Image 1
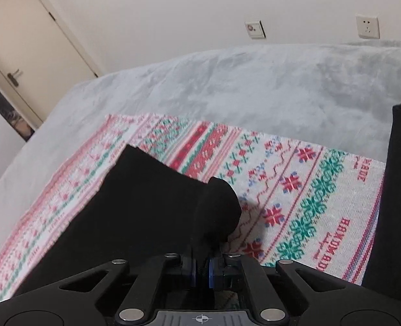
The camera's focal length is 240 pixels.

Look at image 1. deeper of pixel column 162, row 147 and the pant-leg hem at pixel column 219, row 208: Pixel column 162, row 147.
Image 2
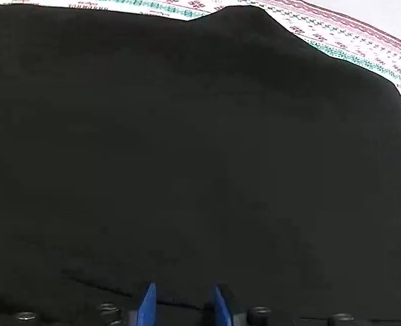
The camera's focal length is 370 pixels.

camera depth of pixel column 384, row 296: 17.2 cm.
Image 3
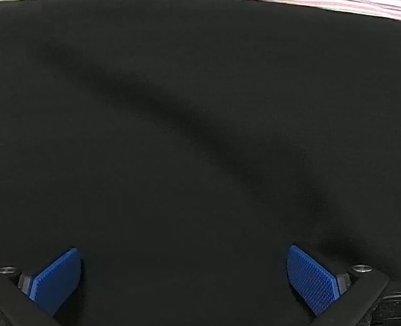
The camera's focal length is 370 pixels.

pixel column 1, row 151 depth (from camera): 17.6 cm.
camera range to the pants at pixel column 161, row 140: 18.2 cm.
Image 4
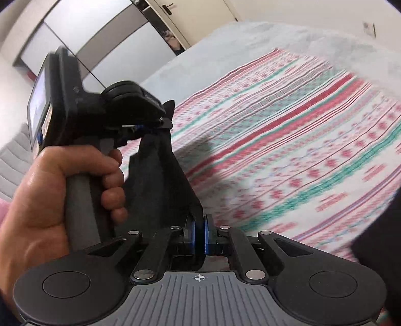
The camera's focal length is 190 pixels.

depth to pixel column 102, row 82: 178.6 cm.
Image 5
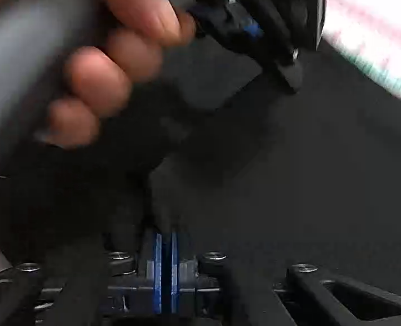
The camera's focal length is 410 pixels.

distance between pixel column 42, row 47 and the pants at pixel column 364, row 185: 19.3 cm.
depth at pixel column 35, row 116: 11.7 cm.
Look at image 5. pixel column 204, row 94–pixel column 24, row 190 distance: 12.5 cm.
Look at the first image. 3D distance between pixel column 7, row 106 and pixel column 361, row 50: 206.3 cm.
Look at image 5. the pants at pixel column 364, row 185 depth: 23.2 cm.
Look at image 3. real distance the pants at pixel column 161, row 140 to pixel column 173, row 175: 2.1 cm.
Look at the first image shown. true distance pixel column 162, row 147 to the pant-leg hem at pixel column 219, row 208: 14.6 cm.
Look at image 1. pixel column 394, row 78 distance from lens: 17.0 cm.
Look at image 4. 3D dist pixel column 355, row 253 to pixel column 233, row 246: 14.7 cm.
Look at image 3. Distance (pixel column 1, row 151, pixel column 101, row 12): 12.4 cm.
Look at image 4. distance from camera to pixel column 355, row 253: 11.9 cm.
